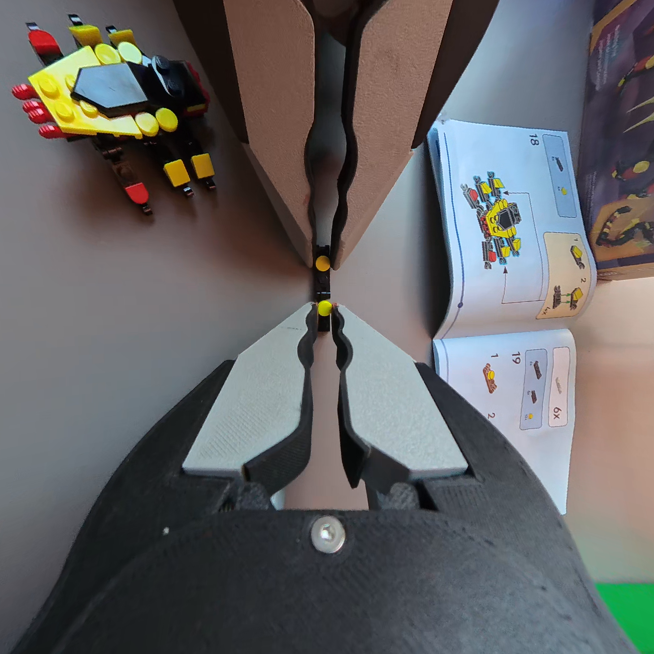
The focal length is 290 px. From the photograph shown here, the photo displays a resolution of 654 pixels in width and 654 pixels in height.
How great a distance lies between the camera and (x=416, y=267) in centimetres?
17.4

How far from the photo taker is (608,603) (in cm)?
19.4

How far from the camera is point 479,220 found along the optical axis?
164 mm

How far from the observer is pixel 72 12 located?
0.131 meters

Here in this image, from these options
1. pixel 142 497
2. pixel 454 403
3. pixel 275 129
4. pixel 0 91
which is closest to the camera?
pixel 142 497

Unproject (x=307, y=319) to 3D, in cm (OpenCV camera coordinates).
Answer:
(-0.8, -0.3, 12.2)

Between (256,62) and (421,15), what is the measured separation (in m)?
0.049

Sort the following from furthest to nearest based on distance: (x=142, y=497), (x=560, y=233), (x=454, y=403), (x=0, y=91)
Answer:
(x=560, y=233) → (x=0, y=91) → (x=454, y=403) → (x=142, y=497)

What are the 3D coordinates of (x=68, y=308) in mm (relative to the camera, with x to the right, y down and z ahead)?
(-120, -8, 135)

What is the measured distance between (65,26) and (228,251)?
0.115m

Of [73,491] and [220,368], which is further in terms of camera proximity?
[73,491]

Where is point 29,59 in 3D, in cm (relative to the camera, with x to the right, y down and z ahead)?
(-12.8, -11.5, 12.8)

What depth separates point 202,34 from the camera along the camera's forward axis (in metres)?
0.084

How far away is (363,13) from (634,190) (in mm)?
178

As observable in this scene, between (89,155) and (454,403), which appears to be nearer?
(454,403)

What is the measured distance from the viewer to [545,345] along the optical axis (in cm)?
19.0

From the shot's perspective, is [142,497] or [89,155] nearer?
[142,497]

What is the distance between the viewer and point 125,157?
0.126 metres

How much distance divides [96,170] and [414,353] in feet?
0.613

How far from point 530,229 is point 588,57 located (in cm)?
13.0

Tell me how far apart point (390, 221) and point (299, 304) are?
71 mm

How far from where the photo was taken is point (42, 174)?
0.131 meters

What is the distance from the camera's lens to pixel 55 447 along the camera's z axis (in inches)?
5.33
